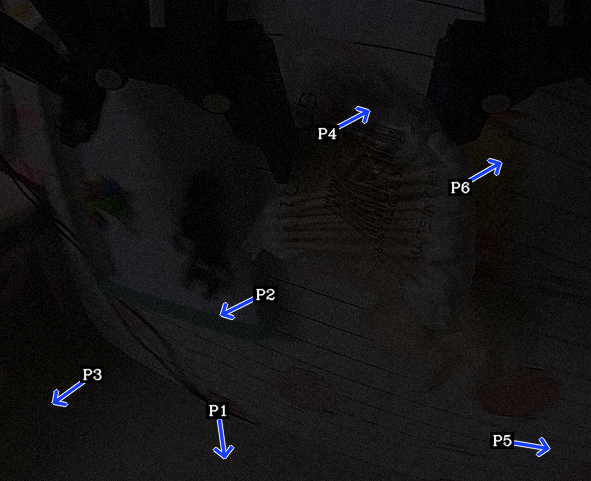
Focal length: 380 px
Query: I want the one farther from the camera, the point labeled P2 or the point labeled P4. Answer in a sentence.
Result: From the camera's viewpoint, the farther of the point labeled P2 and the point labeled P4 is the point labeled P2.
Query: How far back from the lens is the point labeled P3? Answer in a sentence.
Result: The camera is separated from the point labeled P3 by 485 mm.
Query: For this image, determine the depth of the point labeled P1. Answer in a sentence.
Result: The estimated depth of the point labeled P1 from the camera is 442 mm.
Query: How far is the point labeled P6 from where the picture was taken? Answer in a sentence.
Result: Along the camera's viewing axis, the point labeled P6 is 151 mm out.
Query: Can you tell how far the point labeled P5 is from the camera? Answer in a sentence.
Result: In this image, the depth of the point labeled P5 is roughly 250 mm.
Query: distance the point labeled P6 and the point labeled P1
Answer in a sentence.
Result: The segment joining the point labeled P6 and the point labeled P1 has a length of 480 mm.
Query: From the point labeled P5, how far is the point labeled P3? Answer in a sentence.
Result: The distance from the point labeled P5 to the point labeled P3 is 686 mm.
